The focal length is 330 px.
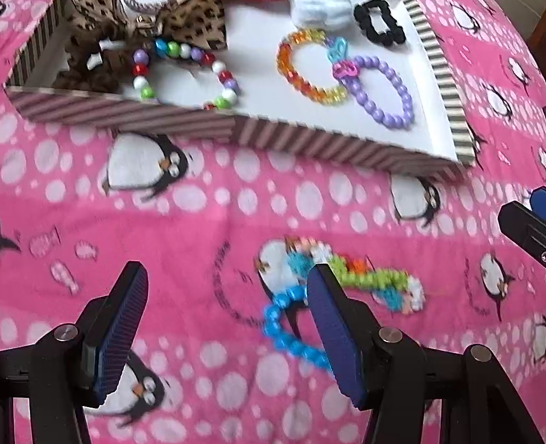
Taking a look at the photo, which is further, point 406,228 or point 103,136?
point 406,228

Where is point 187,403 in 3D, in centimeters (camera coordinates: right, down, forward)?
(-4.3, 10.0, 15.6)

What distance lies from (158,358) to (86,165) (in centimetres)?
12.2

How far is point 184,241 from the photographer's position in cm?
18.0

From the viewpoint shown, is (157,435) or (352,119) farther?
(352,119)

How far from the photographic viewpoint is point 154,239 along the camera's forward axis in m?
0.176

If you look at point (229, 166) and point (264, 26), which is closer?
point (229, 166)

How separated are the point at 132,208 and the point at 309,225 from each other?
107mm

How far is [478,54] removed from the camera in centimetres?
33.5

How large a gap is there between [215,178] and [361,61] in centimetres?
16.7

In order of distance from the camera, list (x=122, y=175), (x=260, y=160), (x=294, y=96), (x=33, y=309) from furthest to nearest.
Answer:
1. (x=294, y=96)
2. (x=260, y=160)
3. (x=122, y=175)
4. (x=33, y=309)

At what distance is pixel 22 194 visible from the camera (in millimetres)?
158

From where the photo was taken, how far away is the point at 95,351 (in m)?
0.068

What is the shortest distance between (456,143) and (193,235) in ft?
0.700

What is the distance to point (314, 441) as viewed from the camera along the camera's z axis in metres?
0.167

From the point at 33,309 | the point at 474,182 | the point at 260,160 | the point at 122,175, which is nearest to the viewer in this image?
the point at 33,309

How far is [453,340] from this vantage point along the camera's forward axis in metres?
0.212

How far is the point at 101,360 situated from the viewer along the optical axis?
0.067 m

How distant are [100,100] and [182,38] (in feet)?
0.269

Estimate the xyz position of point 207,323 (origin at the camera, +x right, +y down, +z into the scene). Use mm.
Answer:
(-35, 56, 172)

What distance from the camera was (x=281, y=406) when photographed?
16.9 cm

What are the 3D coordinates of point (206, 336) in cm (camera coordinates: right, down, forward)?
(-3.5, 6.3, 17.0)

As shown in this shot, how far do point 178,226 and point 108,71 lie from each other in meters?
0.111
